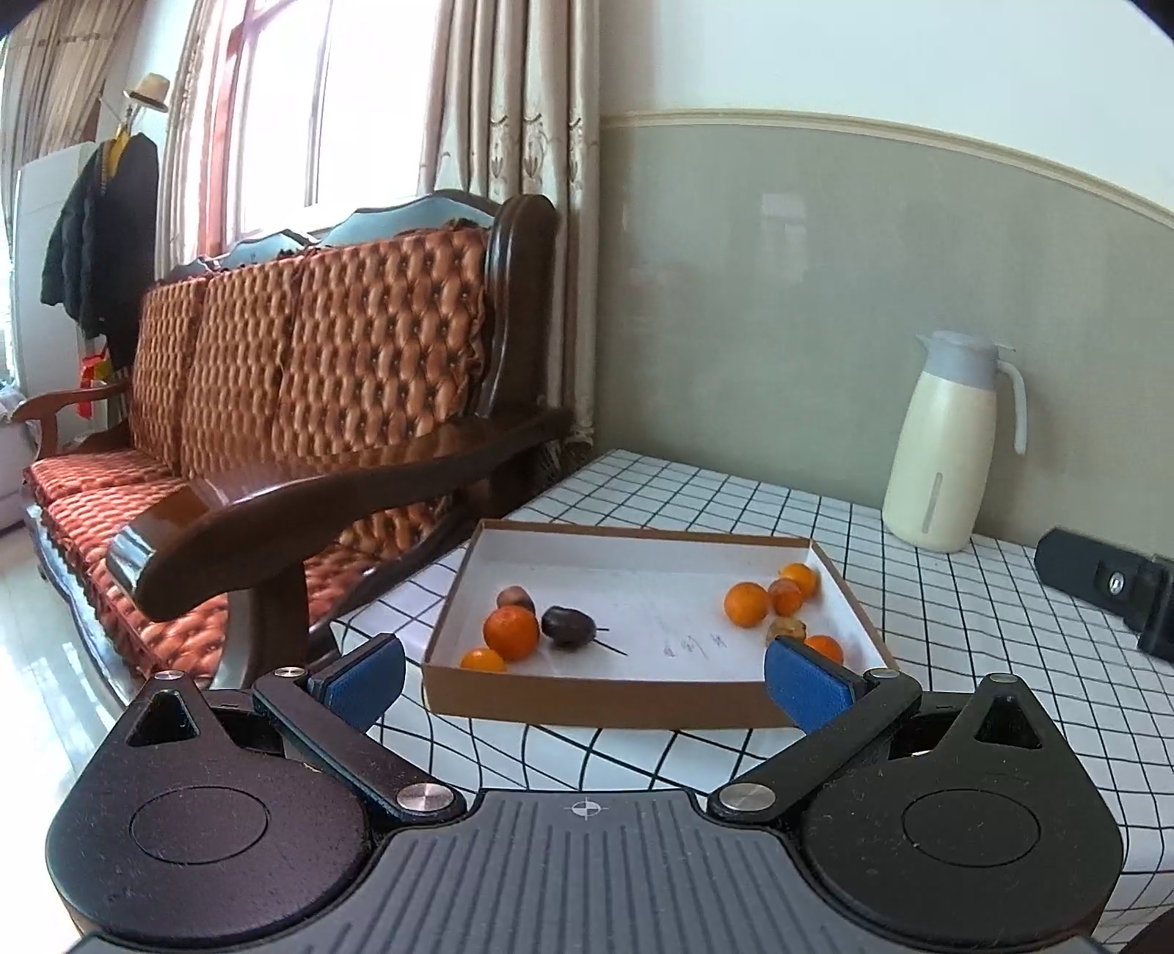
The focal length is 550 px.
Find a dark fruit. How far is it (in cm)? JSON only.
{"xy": [569, 626], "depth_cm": 40.9}
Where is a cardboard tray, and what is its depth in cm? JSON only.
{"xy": [624, 694], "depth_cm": 33.1}
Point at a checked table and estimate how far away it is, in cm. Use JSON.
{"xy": [954, 661], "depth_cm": 40.2}
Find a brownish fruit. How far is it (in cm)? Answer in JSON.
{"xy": [516, 599], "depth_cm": 42.5}
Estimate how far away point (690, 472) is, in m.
0.81
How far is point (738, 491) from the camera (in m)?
0.75
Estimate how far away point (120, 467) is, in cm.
115.9
